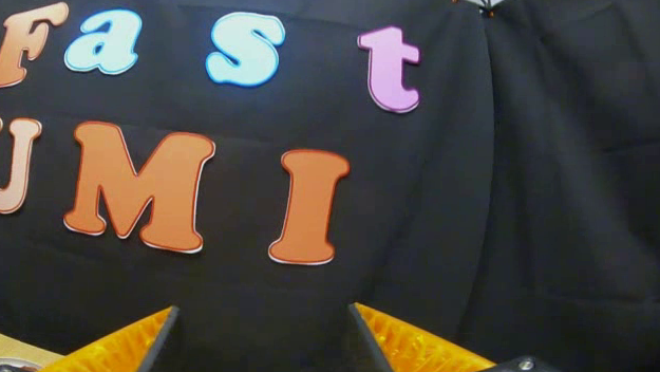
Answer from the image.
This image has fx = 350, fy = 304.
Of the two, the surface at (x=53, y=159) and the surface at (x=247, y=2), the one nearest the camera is the surface at (x=53, y=159).
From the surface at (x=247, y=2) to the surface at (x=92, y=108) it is 19.8 in.
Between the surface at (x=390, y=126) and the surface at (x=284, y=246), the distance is 16.4 in.
